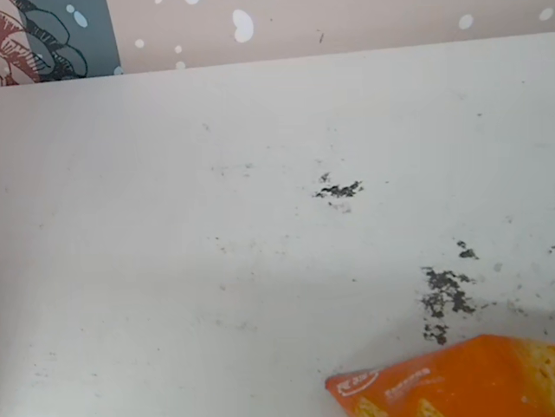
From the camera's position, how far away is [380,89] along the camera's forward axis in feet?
1.622

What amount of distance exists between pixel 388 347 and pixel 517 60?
0.241 meters

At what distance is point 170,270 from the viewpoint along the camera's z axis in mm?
396

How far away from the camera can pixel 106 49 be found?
53.4cm

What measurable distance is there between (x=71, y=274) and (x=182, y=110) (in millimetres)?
169

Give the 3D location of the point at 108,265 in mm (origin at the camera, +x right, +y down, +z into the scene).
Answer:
(-117, 38, 400)

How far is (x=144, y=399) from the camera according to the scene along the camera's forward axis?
340 millimetres

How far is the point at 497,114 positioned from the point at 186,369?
26.8 cm

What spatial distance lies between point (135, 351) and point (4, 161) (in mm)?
220

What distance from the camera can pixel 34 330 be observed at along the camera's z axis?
366mm

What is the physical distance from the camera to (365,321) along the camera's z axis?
0.375 metres

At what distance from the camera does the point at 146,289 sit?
38.8cm

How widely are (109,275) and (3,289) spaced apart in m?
0.080

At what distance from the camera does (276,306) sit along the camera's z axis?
0.379 metres

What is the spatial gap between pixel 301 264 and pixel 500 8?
258mm

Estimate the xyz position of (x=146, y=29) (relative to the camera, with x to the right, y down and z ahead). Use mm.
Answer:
(-116, -151, 522)

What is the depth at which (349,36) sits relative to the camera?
1.761ft

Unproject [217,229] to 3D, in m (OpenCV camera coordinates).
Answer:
(-0.043, 0.014, 0.416)
